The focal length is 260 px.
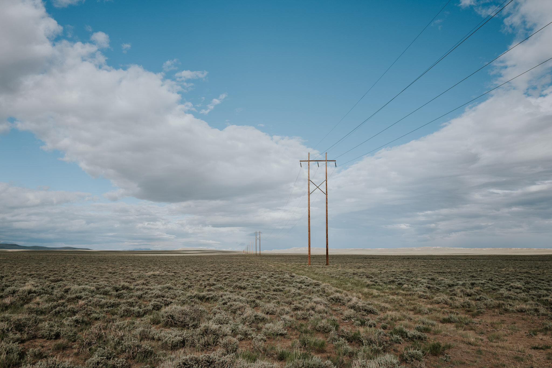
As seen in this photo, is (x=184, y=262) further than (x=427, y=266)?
Yes

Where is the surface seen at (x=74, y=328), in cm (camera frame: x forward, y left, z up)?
(857, 675, -484)

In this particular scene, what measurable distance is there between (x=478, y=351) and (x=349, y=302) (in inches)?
244

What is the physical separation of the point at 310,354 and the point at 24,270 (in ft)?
104

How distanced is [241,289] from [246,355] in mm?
10890

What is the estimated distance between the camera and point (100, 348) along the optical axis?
6.89 meters

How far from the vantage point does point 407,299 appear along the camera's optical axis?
14930 mm

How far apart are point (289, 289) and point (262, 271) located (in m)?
14.0

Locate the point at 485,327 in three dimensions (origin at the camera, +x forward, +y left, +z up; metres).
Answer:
(10.04, -8.24, -5.62)

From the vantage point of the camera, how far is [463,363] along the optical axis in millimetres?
6871

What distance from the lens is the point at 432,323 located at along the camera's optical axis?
1023cm

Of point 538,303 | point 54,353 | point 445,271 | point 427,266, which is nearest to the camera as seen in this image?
point 54,353

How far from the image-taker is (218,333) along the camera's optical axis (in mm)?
8312

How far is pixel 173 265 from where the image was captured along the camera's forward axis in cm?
3828

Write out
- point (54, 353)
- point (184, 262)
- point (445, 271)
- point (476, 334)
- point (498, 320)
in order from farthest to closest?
1. point (184, 262)
2. point (445, 271)
3. point (498, 320)
4. point (476, 334)
5. point (54, 353)

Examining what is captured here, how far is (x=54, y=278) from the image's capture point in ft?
64.8

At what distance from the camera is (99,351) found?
668 centimetres

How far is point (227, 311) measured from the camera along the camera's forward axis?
11.4 m

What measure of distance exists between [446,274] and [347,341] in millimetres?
25346

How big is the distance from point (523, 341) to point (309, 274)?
19705 millimetres

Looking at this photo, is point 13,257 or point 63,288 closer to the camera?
point 63,288

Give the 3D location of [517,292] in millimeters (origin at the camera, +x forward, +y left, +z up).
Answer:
(16422, -15522, -6978)

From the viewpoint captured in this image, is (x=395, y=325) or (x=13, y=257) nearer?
(x=395, y=325)
